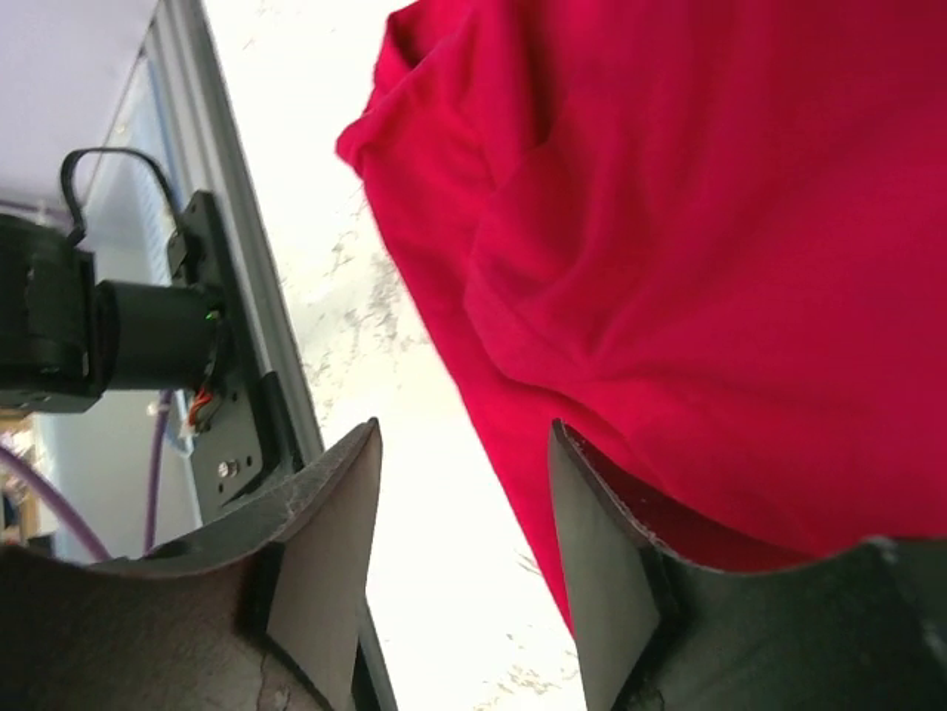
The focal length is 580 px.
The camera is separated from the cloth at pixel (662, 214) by 6.6 inches.
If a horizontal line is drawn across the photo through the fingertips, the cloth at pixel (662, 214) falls above it.
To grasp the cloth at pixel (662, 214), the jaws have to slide right.
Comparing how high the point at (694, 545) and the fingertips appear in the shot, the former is lower.
